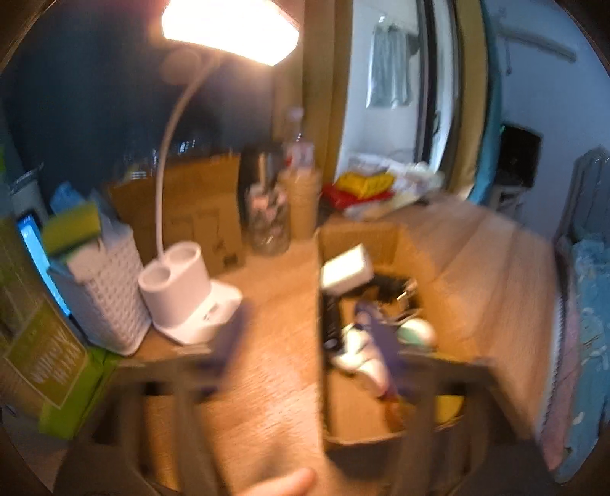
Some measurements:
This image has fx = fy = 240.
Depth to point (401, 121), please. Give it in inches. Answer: 65.9 in, roughly.
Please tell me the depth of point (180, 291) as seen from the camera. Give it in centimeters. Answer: Roughly 22.6 cm.
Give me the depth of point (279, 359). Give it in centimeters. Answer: Around 22.0 cm.
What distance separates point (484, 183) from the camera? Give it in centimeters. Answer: Looks like 87.7 cm.
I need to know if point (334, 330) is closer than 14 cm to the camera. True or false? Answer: false
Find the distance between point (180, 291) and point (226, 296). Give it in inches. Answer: Looks like 2.6 in.
